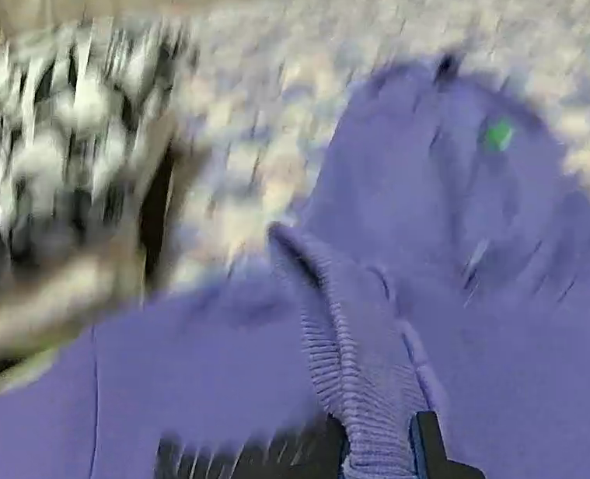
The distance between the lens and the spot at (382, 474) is 8.5 centimetres.
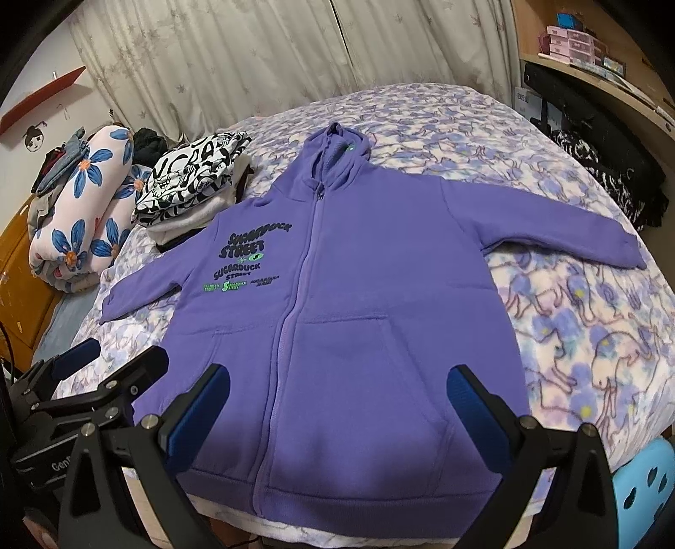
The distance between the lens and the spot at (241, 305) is 35.5 centimetres.
